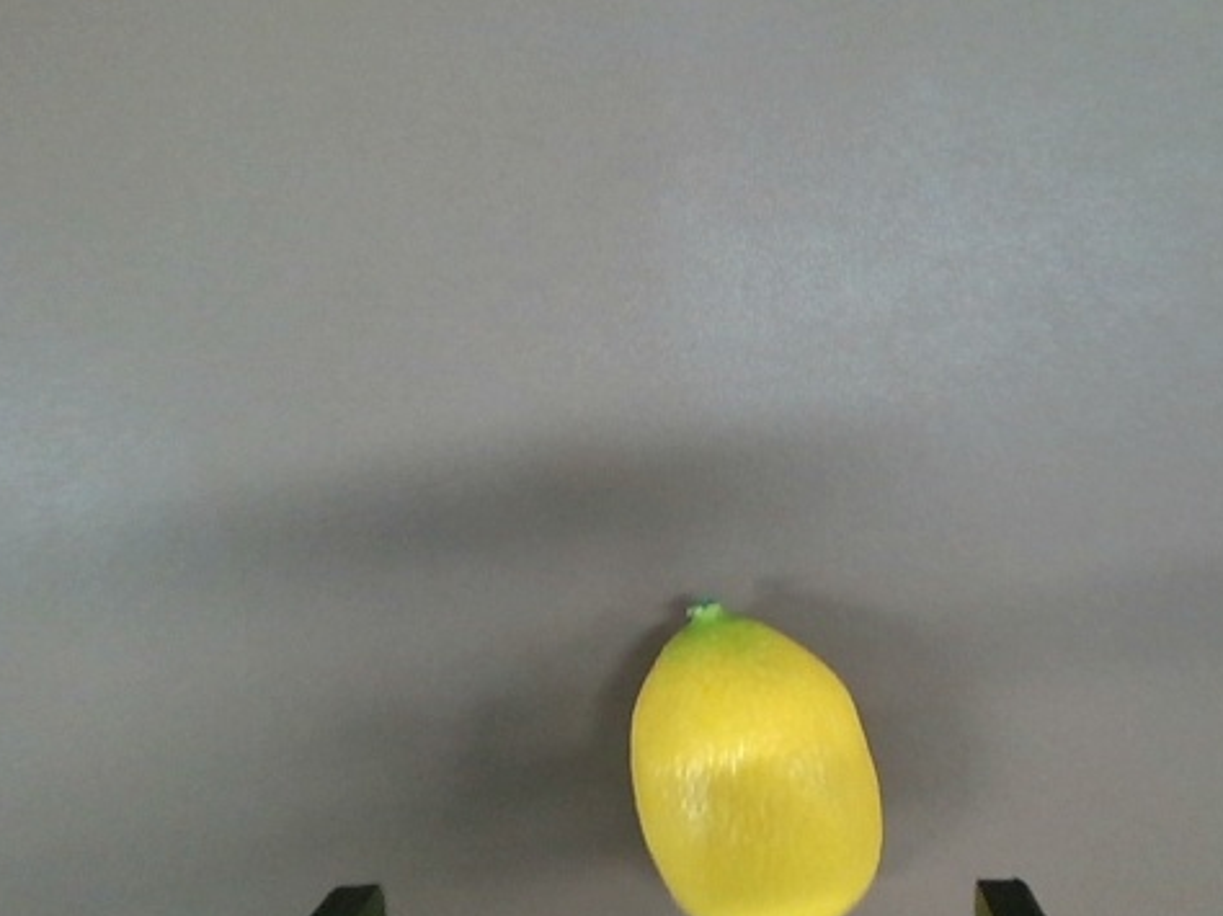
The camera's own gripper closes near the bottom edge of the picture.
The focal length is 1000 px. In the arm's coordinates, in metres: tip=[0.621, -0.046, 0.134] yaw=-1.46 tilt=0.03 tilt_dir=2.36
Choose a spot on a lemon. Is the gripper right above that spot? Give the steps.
Lemon: pixel (757, 788)
Going straight down, the gripper lands at: (707, 746)
Error right in the picture ≈ 0.012 m
Error up in the picture ≈ -0.008 m
Picture right, in the arm's axes = (cos(yaw), sin(yaw)) = (cos(-1.46), sin(-1.46)) = (0.111, -0.994)
Picture up, in the arm's axes = (-sin(yaw), cos(yaw)) = (0.994, 0.111)
Move = error right · picture right + error up · picture up = 0.012 · (0.111, -0.994) + (-0.008) · (0.994, 0.111) = (-0.007, -0.013) m
Goal = tip + move = (0.621, -0.046) + (-0.007, -0.013) = (0.614, -0.059) m
Distance to move = √((-0.007)² + (-0.013)²) = 0.015 m
Lined up (within 0.02 m)? 0.015 < 0.02, so yes
